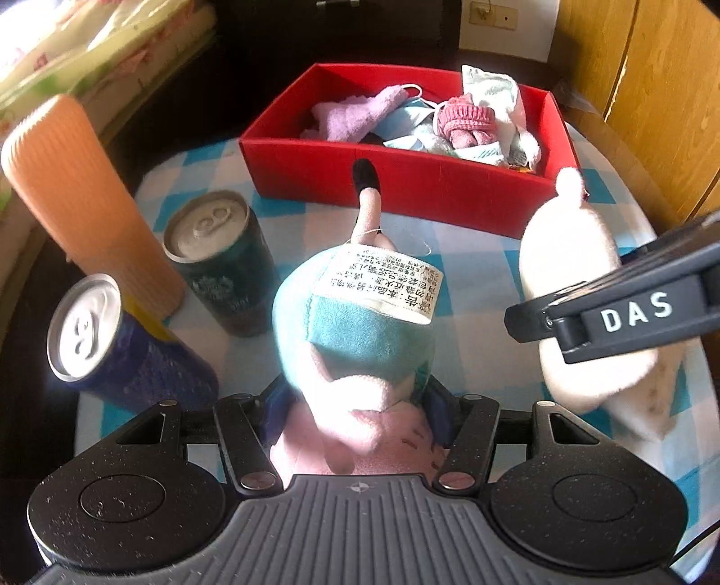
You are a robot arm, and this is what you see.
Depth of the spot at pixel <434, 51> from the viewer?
approx. 0.591 m
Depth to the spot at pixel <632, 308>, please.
approx. 0.078 m
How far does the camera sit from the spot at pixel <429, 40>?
approx. 0.566 m
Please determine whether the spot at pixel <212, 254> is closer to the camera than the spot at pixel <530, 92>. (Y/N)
Y
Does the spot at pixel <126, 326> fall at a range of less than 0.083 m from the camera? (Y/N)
N
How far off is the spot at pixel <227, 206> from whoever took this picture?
approx. 0.171 m
